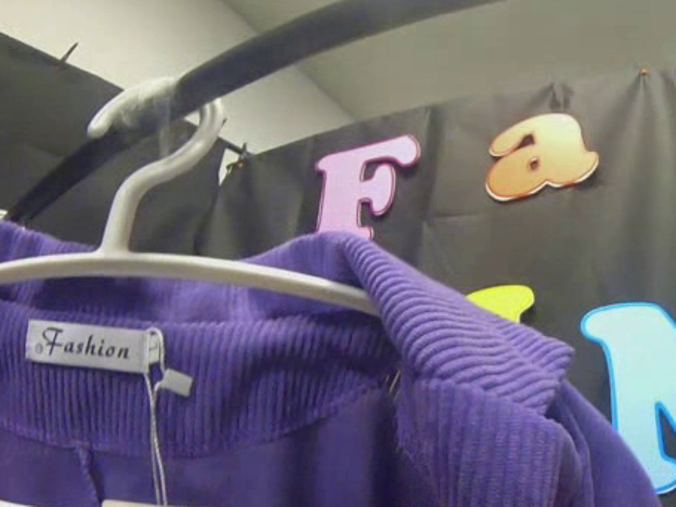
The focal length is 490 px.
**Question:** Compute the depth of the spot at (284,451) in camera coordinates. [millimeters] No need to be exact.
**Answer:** 155 millimeters

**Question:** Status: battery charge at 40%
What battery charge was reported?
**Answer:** 40%

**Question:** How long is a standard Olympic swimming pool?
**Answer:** 50 metres

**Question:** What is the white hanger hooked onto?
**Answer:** The white hanger is hooked over a dark rail.

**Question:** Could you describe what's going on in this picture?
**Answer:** A purple ribbed garment with a white label in its collar hangs from a white hanger on a dark rail. Behind it, a dark covering is decorated with large, colourful letters, and a pale wall and ceiling show above.

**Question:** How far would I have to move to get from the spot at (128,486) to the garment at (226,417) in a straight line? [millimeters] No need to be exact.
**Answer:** 48 millimeters

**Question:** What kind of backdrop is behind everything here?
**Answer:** Behind everything is a dark cloth-like covering with big colourful letters on it.

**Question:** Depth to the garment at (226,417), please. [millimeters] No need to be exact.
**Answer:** 153 millimeters

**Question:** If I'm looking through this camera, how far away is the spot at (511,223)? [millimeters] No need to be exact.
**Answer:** 811 millimeters

